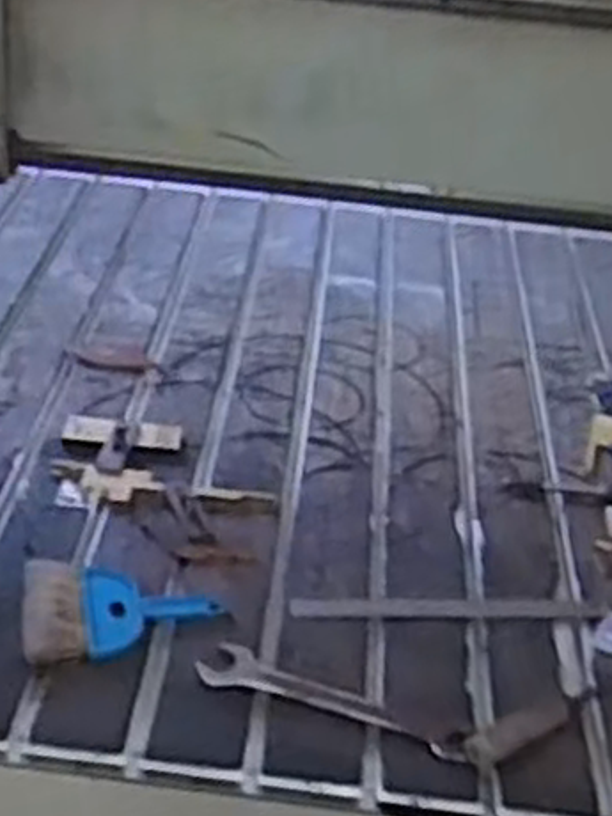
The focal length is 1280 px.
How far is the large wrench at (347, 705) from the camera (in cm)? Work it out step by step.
Opposite edges: (200, 659), (462, 740)
True size across the line of sight ≈ 24.2 cm
Size in pixels = sqrt((462 - 200)^2 + (740 - 659)^2) = 274 px
Distance from the camera = focal length * true size / size in pixels = 1280 * 24.2 / 274 = 113.1 cm
